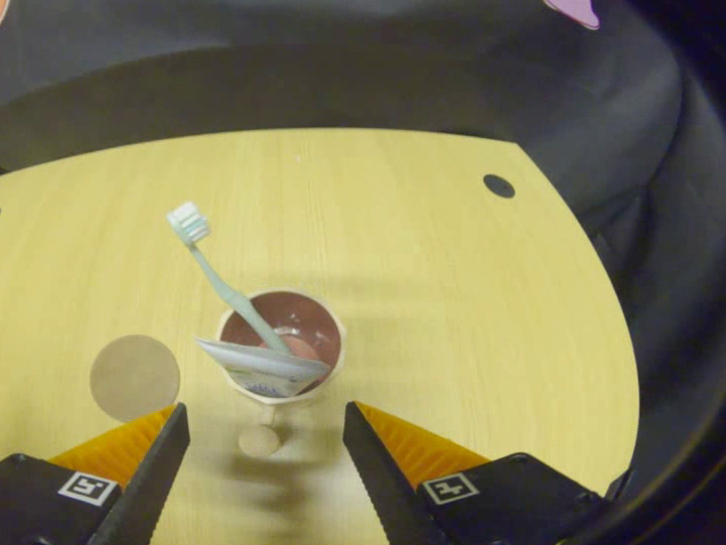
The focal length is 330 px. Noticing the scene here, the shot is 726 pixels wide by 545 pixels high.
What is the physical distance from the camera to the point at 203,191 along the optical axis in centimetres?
35.6

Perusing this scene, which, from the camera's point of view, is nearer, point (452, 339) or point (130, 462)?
point (130, 462)

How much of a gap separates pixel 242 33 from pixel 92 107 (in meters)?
0.25

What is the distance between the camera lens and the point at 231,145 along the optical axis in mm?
412

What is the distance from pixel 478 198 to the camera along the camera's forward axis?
431mm

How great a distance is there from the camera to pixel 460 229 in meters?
0.39

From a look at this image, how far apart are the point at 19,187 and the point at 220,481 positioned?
610mm

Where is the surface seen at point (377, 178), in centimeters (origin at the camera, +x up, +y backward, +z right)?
(13.9, -41.6, 2.4)

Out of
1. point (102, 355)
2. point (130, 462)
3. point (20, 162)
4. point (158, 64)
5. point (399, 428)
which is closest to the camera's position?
point (130, 462)

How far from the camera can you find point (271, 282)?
0.30 meters

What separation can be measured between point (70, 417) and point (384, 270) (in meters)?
0.36

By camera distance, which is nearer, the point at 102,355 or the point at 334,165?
the point at 102,355

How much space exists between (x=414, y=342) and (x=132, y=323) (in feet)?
0.89

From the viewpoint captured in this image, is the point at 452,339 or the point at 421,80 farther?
the point at 421,80

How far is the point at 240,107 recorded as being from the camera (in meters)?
0.39

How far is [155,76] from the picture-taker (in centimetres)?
28.7

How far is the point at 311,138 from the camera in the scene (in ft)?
1.47

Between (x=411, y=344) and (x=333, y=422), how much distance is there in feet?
0.35

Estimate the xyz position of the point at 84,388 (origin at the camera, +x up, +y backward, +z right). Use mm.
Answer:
(-129, -198, -247)

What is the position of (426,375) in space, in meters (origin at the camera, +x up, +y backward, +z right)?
(-0.105, -0.283, 0.063)

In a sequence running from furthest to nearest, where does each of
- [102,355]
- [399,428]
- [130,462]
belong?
[102,355] → [399,428] → [130,462]

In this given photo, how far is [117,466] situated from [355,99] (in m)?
0.51

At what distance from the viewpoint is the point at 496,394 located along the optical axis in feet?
0.93
